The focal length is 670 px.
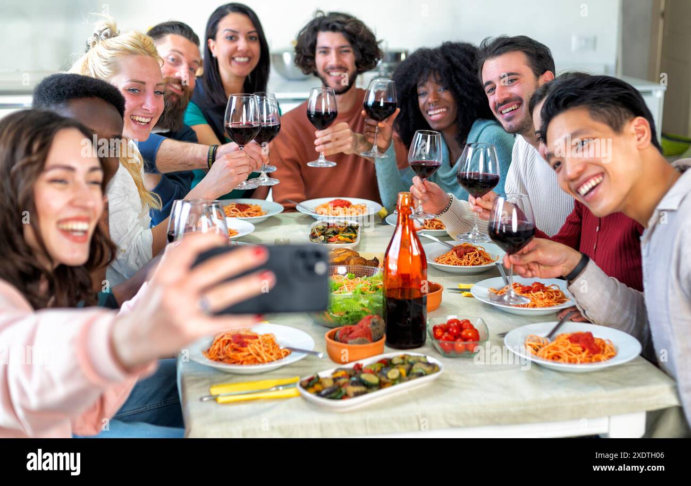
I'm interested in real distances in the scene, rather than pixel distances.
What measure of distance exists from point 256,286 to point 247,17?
309 centimetres

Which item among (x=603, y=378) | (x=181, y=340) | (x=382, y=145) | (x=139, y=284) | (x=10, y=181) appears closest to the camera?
(x=181, y=340)

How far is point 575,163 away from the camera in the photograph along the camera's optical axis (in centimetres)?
137

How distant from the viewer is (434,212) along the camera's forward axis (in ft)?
7.23

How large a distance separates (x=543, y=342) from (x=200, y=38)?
466cm

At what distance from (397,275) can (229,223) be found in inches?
43.8

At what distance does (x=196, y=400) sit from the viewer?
1.16 meters

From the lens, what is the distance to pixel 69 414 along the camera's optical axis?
0.81m

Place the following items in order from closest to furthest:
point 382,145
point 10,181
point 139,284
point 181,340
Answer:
point 181,340 < point 10,181 < point 139,284 < point 382,145

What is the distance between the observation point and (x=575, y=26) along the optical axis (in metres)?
5.19

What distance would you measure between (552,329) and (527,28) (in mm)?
4359

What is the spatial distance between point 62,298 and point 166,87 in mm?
2157

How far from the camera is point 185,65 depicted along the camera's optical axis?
3.36 meters

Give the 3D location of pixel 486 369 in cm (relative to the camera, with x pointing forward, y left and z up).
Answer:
(127, -27, -24)

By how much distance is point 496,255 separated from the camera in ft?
6.53

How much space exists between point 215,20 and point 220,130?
23.3 inches

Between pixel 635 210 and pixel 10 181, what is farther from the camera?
pixel 635 210

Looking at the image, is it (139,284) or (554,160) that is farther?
(139,284)

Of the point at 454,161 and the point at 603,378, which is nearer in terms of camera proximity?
the point at 603,378

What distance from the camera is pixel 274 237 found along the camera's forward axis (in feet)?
7.61

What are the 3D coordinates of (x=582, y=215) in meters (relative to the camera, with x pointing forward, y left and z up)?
(1.91, -0.67, 0.08)

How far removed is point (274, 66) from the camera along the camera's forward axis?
5.07 m

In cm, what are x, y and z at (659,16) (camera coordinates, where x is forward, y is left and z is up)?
(589, -275, 199)
